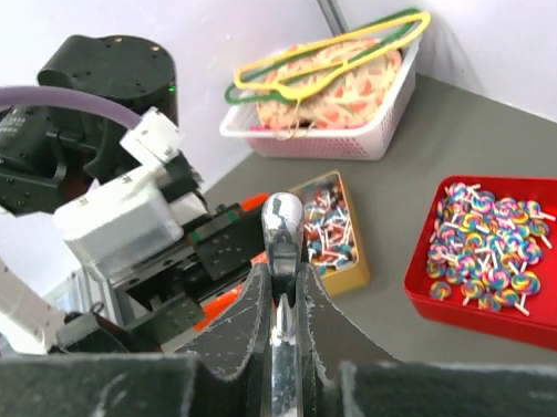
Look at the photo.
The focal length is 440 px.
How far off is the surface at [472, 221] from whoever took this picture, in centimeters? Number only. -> 52.6
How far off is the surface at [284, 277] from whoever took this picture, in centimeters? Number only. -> 12.8
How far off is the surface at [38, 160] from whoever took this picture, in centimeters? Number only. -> 28.5
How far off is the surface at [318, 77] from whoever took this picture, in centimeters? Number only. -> 76.4
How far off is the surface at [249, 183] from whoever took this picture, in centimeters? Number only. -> 87.3
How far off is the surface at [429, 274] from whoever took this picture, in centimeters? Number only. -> 54.9
